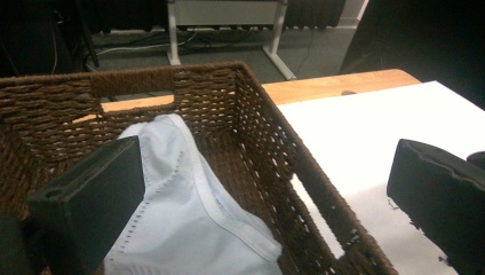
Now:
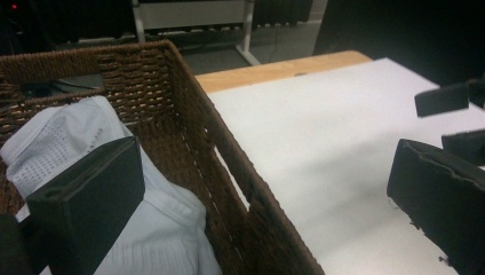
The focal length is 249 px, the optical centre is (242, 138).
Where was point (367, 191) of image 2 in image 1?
hidden
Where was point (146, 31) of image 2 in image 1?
[178, 27]
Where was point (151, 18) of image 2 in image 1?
[184, 15]
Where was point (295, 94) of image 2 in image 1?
[346, 115]
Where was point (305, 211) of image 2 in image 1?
hidden
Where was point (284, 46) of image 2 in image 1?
[311, 50]
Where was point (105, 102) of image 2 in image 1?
[181, 122]
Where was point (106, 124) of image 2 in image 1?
[186, 146]
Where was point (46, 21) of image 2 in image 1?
[82, 11]
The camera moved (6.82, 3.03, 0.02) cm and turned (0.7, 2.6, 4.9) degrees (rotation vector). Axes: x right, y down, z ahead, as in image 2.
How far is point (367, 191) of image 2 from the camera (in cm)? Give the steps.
In image 1: hidden, so can't triangulate
Estimated depth ≈ 31.9 cm
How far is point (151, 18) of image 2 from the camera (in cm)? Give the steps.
In image 1: (184, 15)
Lens distortion: small
Without the rotation = (184, 15) rotated by (-0.7, -2.6, -4.9) degrees = (162, 23)
Shift in x = 162 − 151 = 11 px
Pixels from centre = 162 − 242 = -80 px
Depth = (focal length × move right − pixels from centre × move ahead) / shift = (249 × 6.82 − (-80) × 0.02) / 11 = (1698.18 − (-1.6)) / 11 = 1699.78 / 11 = 154.5 cm
